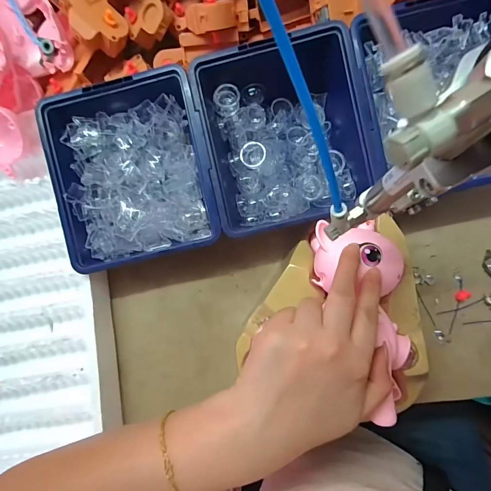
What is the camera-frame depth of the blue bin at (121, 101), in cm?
32.5
